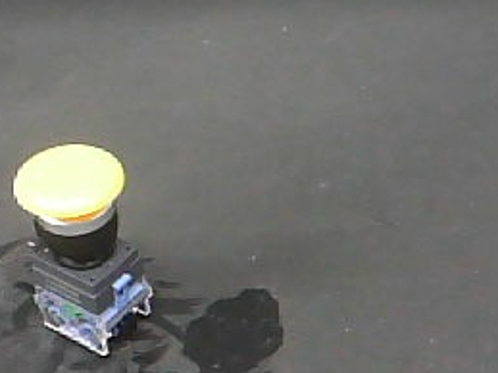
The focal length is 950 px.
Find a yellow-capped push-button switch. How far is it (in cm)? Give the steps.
Position in the image: (68, 183)
Edge pixels: (14, 183), (124, 183)
Size in pixels = 124 - 14 = 110 px
True size: about 3.9 cm
Distance = focal length * true size / size in pixels = 950 * 3.9 / 110 = 33.7 cm
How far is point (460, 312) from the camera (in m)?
0.40
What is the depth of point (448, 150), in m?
0.49
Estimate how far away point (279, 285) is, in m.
0.41
